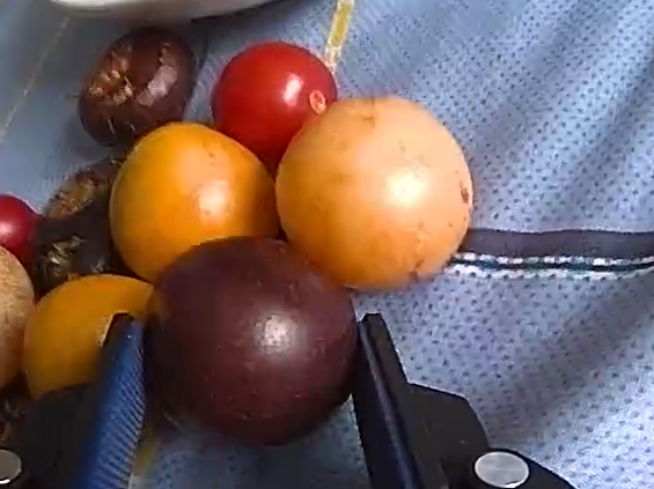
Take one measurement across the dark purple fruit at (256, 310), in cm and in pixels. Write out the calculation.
Actual span ≈ 3.4 cm
Edges: (231, 440), (270, 238)
Apparent span = √((270 − 231)² + (440 − 238)²) = 206 px
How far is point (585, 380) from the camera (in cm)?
10.4
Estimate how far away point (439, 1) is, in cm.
18.5
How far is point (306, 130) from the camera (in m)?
0.14
